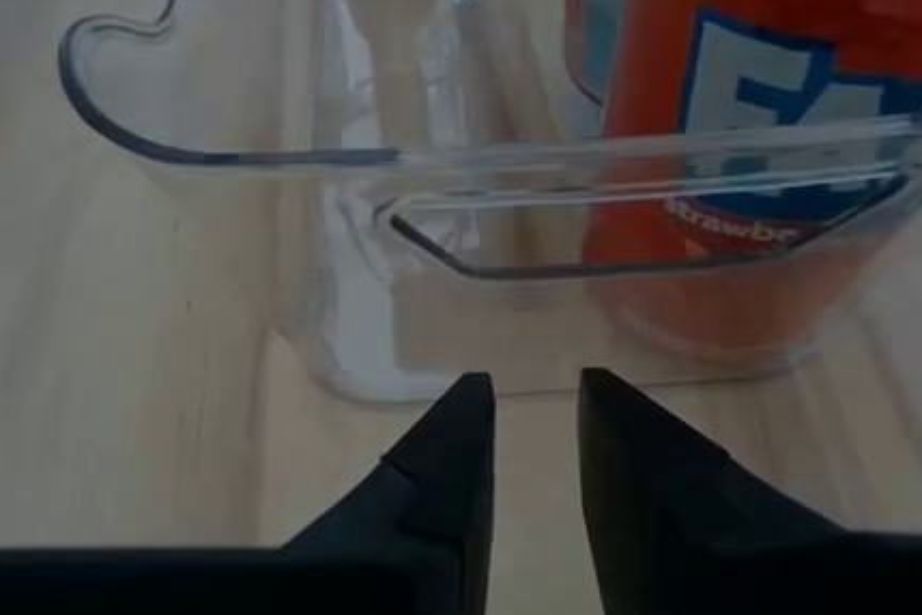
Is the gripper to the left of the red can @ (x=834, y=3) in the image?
yes
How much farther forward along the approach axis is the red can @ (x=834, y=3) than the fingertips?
The red can @ (x=834, y=3) is 0.5 inches ahead.
